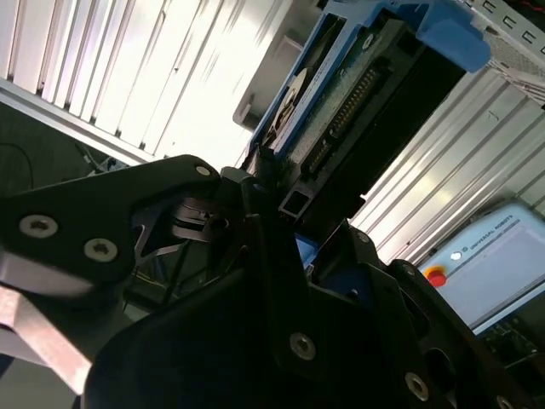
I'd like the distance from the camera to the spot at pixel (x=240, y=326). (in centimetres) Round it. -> ~7 centimetres
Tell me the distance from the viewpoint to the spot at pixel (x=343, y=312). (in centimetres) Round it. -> ~9 centimetres
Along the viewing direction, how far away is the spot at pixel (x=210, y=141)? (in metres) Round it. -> ~0.52 metres
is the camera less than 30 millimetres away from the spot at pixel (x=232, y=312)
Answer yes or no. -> no
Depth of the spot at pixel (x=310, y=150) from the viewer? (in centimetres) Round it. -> ~11 centimetres
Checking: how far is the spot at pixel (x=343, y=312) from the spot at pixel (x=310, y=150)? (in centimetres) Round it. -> ~5 centimetres
